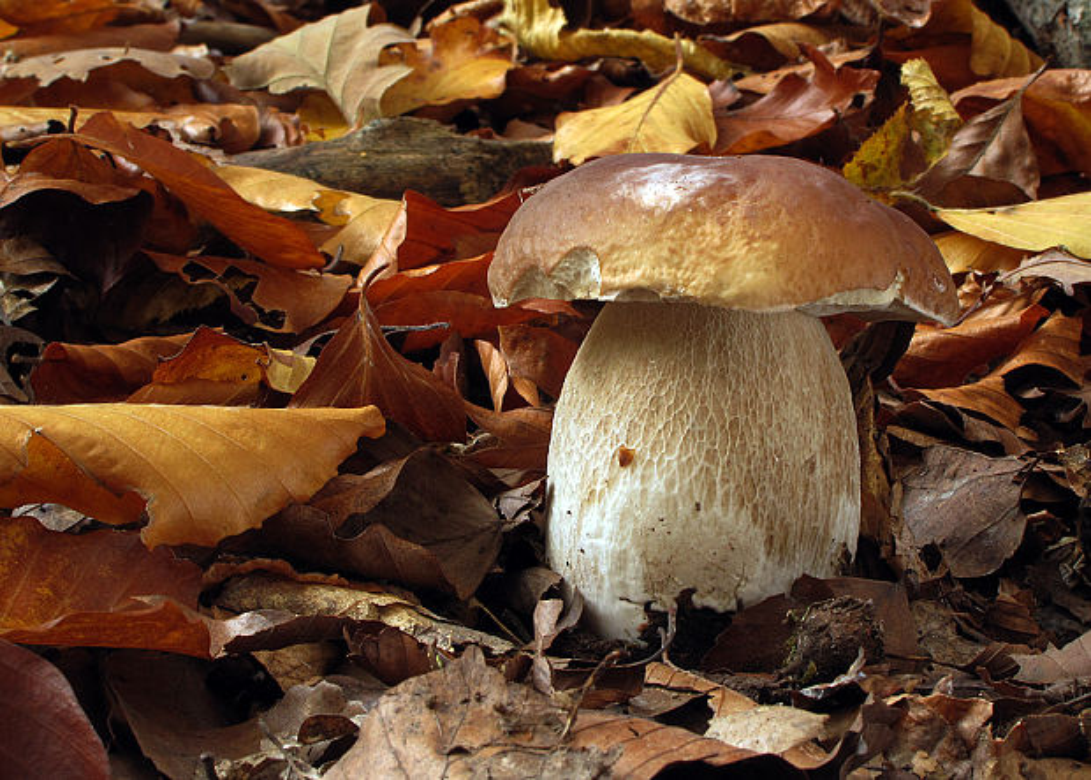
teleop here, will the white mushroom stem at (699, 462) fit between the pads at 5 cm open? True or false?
false
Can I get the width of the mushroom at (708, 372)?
11.9 cm
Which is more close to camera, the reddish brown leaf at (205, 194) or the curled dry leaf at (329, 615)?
the curled dry leaf
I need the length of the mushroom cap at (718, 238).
9.4 cm
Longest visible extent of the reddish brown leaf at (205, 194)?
8.4 cm
